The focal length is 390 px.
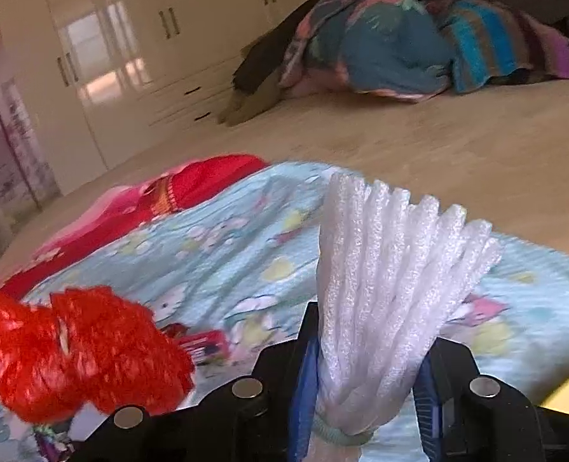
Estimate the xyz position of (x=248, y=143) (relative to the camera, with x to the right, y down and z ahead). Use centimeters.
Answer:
(-11.8, -27.3, 121.2)

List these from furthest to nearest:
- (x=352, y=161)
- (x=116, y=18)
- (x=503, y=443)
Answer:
(x=116, y=18) → (x=352, y=161) → (x=503, y=443)

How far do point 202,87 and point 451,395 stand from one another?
2.938m

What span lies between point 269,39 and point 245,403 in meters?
1.705

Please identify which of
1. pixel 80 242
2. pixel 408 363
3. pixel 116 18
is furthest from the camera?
pixel 116 18

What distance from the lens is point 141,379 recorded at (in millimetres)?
145

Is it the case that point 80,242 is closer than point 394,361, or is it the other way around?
point 394,361

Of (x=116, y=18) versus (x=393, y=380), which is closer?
(x=393, y=380)

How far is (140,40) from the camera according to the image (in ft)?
7.958

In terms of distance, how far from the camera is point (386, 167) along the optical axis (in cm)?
67.4

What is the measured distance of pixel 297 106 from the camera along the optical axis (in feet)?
4.812

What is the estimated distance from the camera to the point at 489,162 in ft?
1.786

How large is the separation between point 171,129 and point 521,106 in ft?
8.132

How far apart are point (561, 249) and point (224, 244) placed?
0.437 metres

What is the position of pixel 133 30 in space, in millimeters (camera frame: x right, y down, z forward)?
(-1132, -1380, 2383)

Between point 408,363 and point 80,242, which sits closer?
point 408,363

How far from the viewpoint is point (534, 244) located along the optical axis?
341 mm

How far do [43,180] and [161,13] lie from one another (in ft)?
6.086

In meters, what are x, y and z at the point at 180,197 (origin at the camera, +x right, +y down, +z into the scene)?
(-0.212, -0.066, 0.773)

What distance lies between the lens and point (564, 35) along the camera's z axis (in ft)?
3.372

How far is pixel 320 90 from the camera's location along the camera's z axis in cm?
155.9

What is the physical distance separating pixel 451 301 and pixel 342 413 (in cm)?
4.6

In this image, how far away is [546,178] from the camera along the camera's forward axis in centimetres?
44.2
